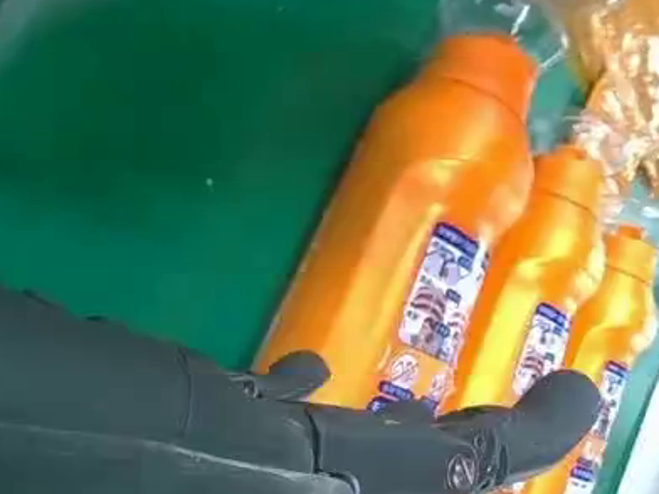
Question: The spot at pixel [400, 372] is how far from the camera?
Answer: approximately 27.5 cm

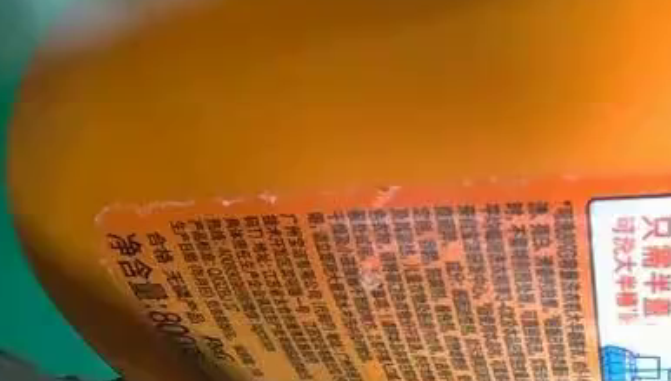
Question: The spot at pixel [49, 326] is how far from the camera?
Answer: approximately 31.8 cm

